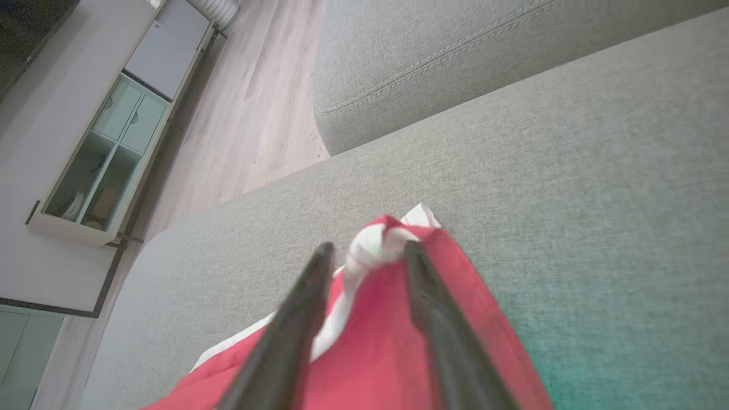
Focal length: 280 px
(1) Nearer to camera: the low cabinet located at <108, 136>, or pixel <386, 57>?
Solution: Pixel <386, 57>
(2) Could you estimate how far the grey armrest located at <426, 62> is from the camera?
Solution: ~283 mm
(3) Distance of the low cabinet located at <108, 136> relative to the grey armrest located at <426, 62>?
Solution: ~2092 mm
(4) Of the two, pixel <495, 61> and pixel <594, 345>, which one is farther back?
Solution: Pixel <495, 61>
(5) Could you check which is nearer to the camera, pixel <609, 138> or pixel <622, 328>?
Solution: Pixel <622, 328>
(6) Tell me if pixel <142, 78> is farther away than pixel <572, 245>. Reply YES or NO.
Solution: YES
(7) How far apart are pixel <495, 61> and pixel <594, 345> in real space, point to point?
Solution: ~262 mm
